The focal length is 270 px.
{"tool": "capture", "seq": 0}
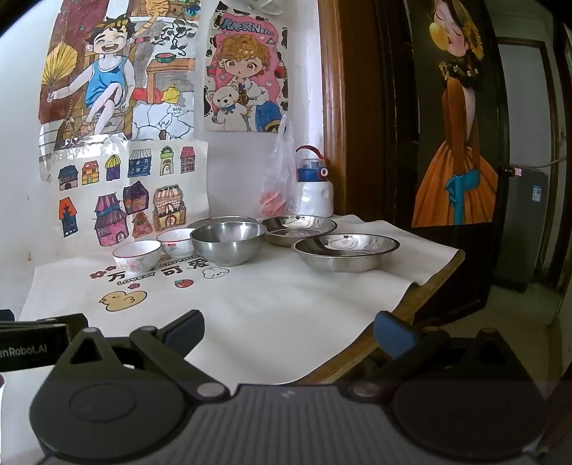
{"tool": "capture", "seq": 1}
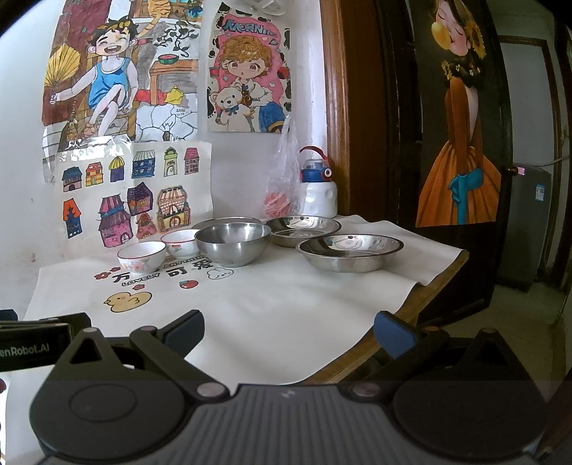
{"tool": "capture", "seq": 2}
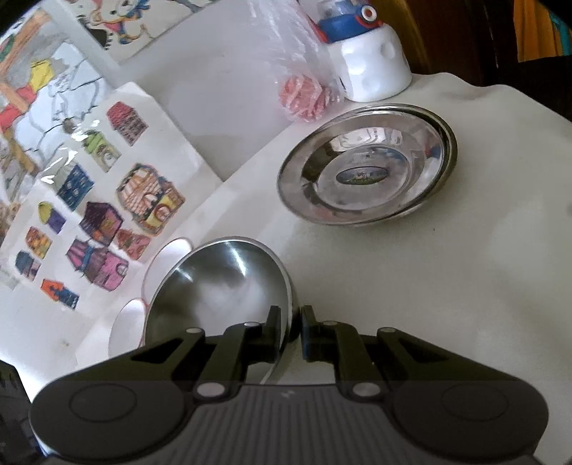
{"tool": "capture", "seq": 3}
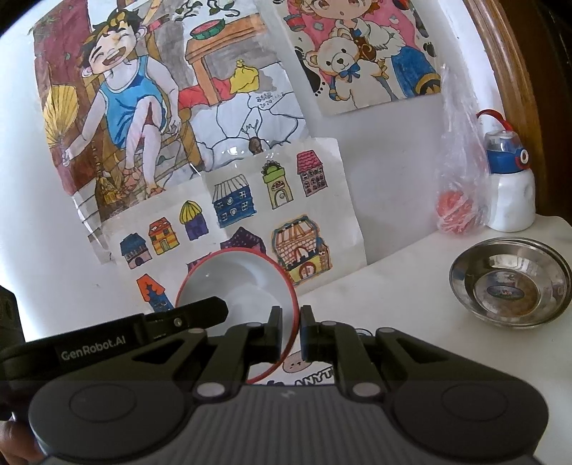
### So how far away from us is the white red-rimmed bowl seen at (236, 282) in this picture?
I'd estimate 17.3 centimetres.

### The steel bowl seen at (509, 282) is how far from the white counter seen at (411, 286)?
About 14.4 centimetres apart.

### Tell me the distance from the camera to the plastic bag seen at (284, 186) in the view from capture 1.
Depth: 65.4 centimetres.

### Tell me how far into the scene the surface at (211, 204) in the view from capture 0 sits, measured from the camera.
Somewhere near 64.4 centimetres.

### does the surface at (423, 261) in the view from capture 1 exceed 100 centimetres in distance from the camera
No

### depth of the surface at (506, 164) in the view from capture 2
I'd say 16.9 centimetres.

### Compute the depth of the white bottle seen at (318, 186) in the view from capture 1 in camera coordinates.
Maybe 66.9 centimetres.

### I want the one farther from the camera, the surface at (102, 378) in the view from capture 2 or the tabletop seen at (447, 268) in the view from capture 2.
The tabletop seen at (447, 268) in the view from capture 2, it's more distant.

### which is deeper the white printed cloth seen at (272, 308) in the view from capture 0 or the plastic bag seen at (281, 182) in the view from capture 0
The more distant is the plastic bag.

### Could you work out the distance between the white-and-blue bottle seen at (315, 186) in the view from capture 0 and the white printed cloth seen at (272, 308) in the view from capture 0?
44.0 centimetres

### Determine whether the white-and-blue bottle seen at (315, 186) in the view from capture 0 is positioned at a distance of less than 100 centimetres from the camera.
Yes

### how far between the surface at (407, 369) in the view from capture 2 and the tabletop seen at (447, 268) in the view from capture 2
They're about 13.0 centimetres apart.

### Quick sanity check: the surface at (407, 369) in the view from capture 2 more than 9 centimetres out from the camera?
No

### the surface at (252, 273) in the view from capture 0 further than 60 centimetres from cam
No

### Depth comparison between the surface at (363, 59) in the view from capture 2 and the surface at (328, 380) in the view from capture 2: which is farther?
The farther one is the surface at (363, 59) in the view from capture 2.

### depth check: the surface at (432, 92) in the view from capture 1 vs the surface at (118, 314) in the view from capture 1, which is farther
The surface at (432, 92) in the view from capture 1 is further.

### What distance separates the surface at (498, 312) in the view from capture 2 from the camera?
About 12.6 centimetres from the camera.

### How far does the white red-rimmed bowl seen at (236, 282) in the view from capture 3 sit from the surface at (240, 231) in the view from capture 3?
It's about 21.5 centimetres.

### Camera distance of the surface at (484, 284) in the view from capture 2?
It's roughly 14.1 centimetres from the lens.

